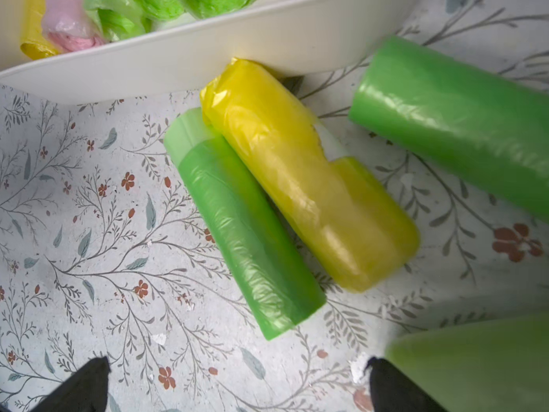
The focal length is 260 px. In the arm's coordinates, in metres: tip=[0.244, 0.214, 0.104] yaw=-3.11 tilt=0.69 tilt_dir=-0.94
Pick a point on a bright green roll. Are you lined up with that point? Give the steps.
Bright green roll: pixel (533, 148)
Spot straight below the gripper: (284, 332)
Gap right in the image: about 0.106 m
Gap up in the image: about 0.082 m
Image right, in the arm's axes = (cos(yaw), sin(yaw)) = (cos(-3.11), sin(-3.11)) = (-1.000, -0.032)
Image up, in the arm's axes = (-sin(yaw), cos(yaw)) = (0.032, -1.000)
Move = gap right * image right + gap up * image up = 0.106 * (-1.000, -0.032) + 0.082 * (0.032, -1.000) = (-0.103, -0.085) m
Target = tip + move = (0.244, 0.214) + (-0.103, -0.085) = (0.141, 0.129) m
Distance to move = sqrt((-0.103)^2 + (-0.085)^2) = 0.134 m
Lined up (within 0.02 m)? 0.134 >= 0.02, so no
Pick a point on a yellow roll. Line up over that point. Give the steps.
Yellow roll: pixel (335, 204)
Spot straight below the gripper: (284, 332)
Gap right in the image: about 0.028 m
Gap up in the image: about 0.063 m
Image right, in the arm's axes = (cos(yaw), sin(yaw)) = (cos(-3.11), sin(-3.11)) = (-1.000, -0.032)
Image up, in the arm's axes = (-sin(yaw), cos(yaw)) = (0.032, -1.000)
Move = gap right * image right + gap up * image up = 0.028 * (-1.000, -0.032) + 0.063 * (0.032, -1.000) = (-0.026, -0.064) m
Target = tip + move = (0.244, 0.214) + (-0.026, -0.064) = (0.218, 0.150) m
Distance to move = sqrt((-0.026)^2 + (-0.064)^2) = 0.069 m
Lined up before the move (within 0.02 m)? 0.069 >= 0.02, so no
